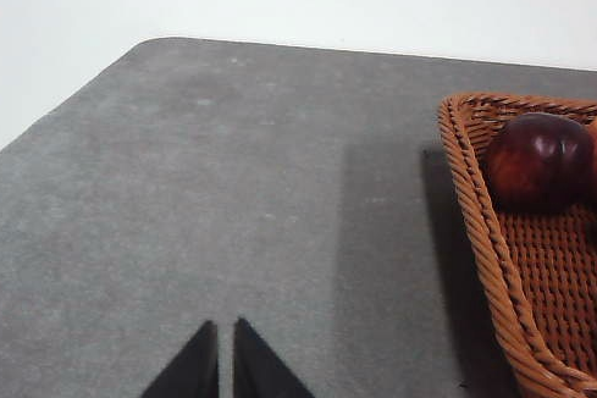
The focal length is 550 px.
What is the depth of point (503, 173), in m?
0.350
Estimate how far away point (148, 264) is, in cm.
33.0
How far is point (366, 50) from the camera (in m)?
0.711
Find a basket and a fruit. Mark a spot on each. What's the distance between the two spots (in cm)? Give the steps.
Basket: at (541, 263), depth ≈ 32.3 cm
Fruit: at (539, 156), depth ≈ 33.5 cm
Difference across the image ≈ 6.3 cm
Depth difference = 33.5 - 32.3 = 1.2 cm
Total distance = sqrt(difference across the image^2 + depth difference^2) = sqrt(6.3^2 + 1.2^2) = 6.4 cm
